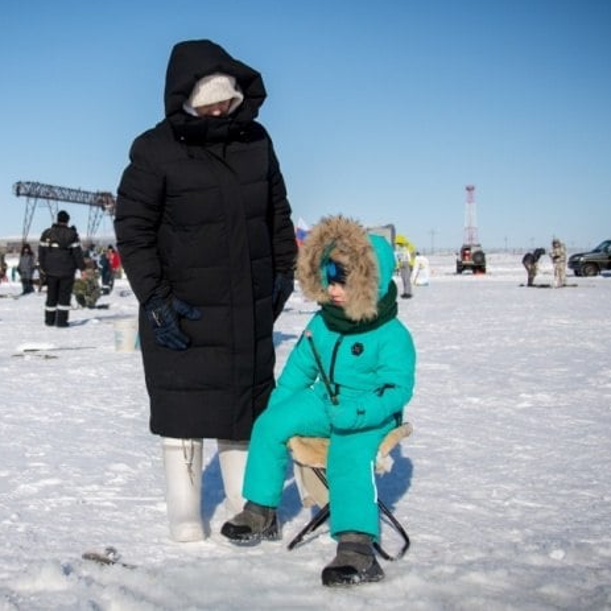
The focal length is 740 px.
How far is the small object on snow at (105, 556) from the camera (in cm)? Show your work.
Edges: (81, 557), (136, 565)
True size ≈ 21.2 cm
Size in pixels = sqrt((136 - 81)^2 + (565 - 557)^2) = 56 px
Distance from the camera = focal length * true size / size in pixels = 740 * 21.2 / 56 = 280.1 cm
